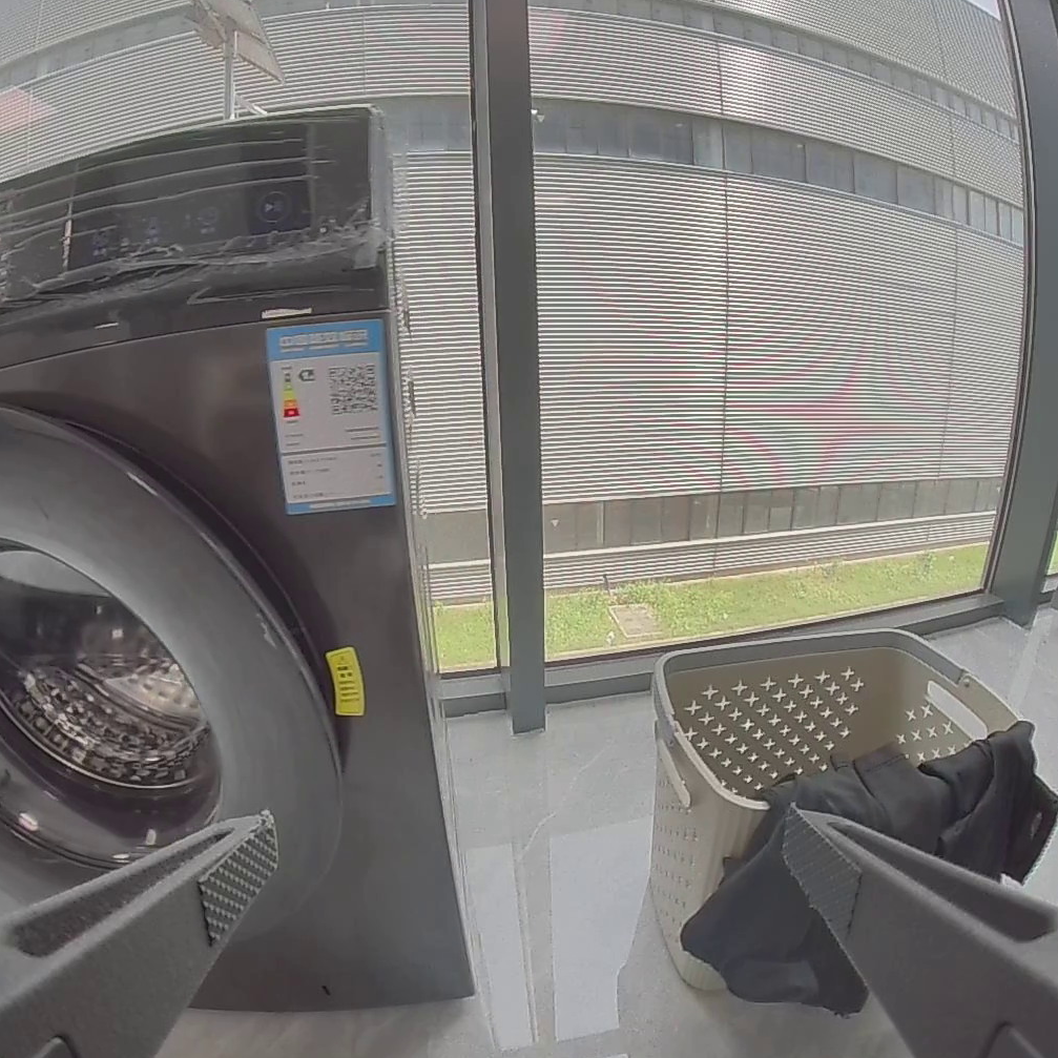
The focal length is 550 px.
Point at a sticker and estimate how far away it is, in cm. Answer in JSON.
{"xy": [326, 372], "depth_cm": 29.0}
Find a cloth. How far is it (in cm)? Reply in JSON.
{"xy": [977, 809], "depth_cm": 37.8}
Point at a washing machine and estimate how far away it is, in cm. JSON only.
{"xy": [88, 456], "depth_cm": 24.2}
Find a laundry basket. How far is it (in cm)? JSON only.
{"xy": [746, 719], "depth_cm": 65.2}
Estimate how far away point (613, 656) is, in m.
1.189
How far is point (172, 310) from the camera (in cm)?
25.9
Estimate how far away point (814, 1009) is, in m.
0.469
